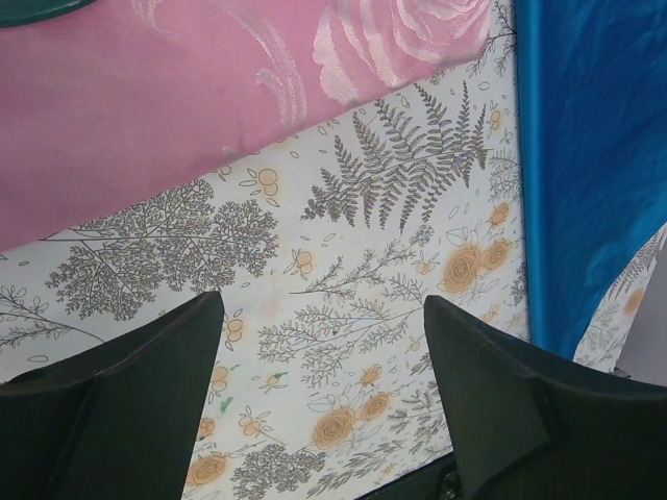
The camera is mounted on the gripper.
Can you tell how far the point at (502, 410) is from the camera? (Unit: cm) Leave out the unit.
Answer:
8.4
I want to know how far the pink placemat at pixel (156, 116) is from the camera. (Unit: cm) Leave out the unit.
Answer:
18.1
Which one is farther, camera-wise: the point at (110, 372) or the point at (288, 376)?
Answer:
point at (288, 376)
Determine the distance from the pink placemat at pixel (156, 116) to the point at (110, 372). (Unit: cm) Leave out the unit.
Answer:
13.9
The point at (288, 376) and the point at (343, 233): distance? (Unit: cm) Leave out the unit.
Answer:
11.2
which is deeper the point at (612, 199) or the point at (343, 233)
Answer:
point at (612, 199)
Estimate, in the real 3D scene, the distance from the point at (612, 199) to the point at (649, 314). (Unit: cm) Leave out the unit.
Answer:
27.9
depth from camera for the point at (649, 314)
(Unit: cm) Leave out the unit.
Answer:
58.6
